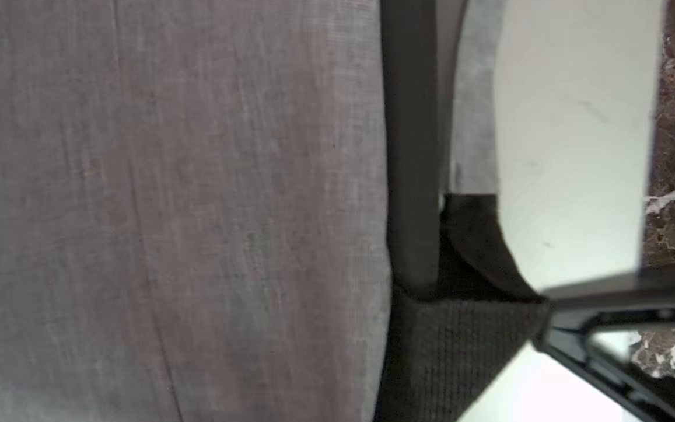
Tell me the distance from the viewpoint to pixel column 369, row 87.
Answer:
8.8 centimeters.
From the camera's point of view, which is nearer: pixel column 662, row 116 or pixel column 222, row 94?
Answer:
Pixel column 222, row 94.
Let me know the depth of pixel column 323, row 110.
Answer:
9.3 centimeters.
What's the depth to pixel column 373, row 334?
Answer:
9.0 centimeters.
